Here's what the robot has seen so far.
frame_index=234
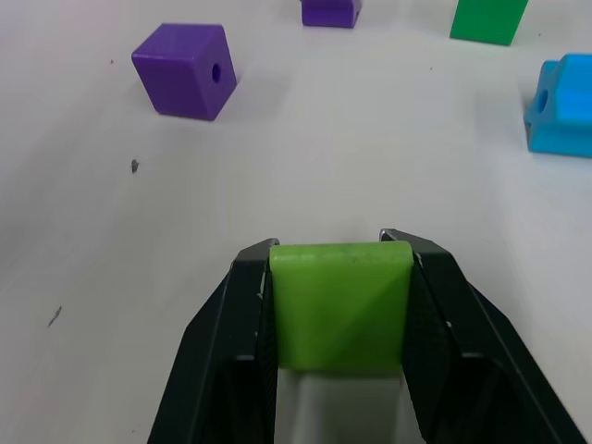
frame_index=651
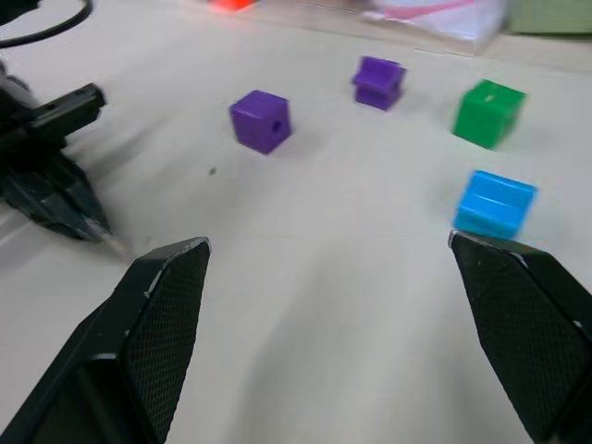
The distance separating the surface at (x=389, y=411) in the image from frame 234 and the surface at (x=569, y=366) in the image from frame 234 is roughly 45 mm.
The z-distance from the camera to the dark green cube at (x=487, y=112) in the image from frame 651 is 213 mm.
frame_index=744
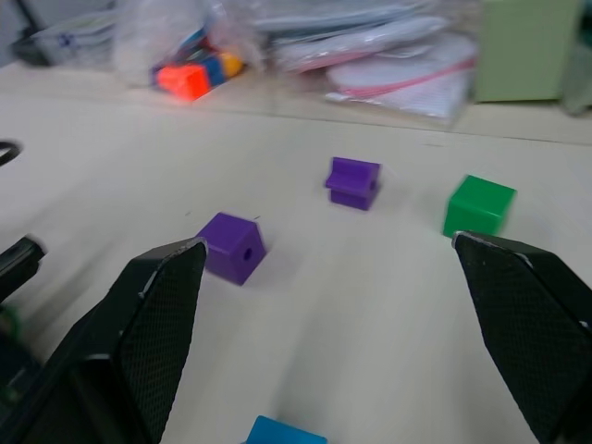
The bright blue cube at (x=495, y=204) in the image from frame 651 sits 167 mm from the camera.
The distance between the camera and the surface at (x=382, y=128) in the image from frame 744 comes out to 320 mm.
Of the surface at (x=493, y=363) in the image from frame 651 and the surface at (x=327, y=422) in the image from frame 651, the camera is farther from the surface at (x=327, y=422) in the image from frame 651.
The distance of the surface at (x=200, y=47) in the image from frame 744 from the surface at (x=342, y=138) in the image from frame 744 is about 230 mm.
